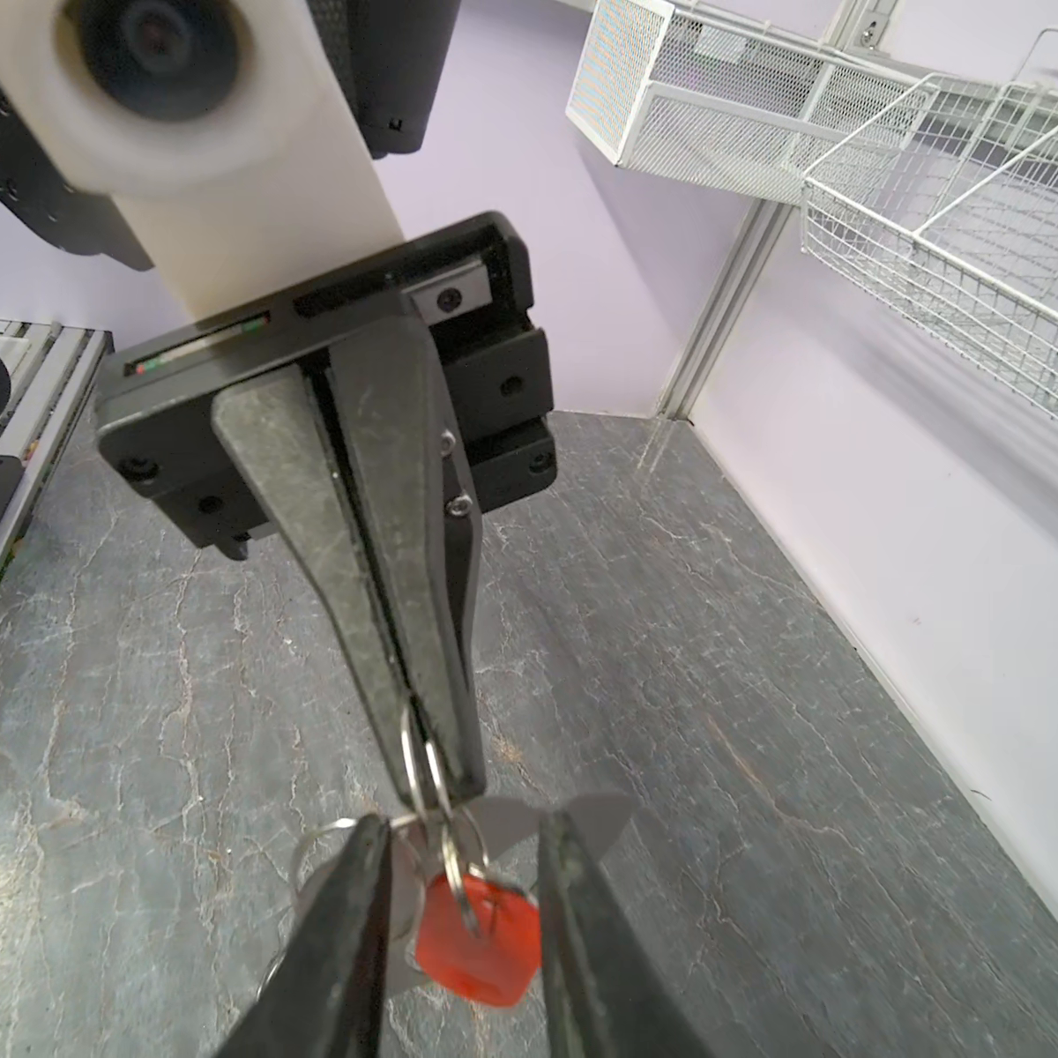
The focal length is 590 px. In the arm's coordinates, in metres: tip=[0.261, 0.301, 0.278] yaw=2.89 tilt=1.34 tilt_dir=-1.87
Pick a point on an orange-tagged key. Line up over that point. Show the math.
Orange-tagged key: at (510, 923)
Going straight down, the gripper lands at: (453, 852)
Offset right in the image ≈ 0.010 m
Offset up in the image ≈ -0.007 m
Image right, in the arm's axes = (cos(yaw), sin(yaw)) = (cos(2.89), sin(2.89)) = (-0.969, 0.249)
Image up, in the arm's axes = (-sin(yaw), cos(yaw)) = (-0.249, -0.969)
Move = offset right * image right + offset up * image up = 0.010 * (-0.969, 0.249) + (-0.007) * (-0.249, -0.969) = (-0.008, 0.009) m
Goal = tip + move = (0.261, 0.301) + (-0.008, 0.009) = (0.253, 0.310) m
Length of the move = sqrt((-0.008)^2 + 0.009^2) = 0.012 m
Lined up to begin with (within 0.02 m)? 0.012 < 0.02, so yes
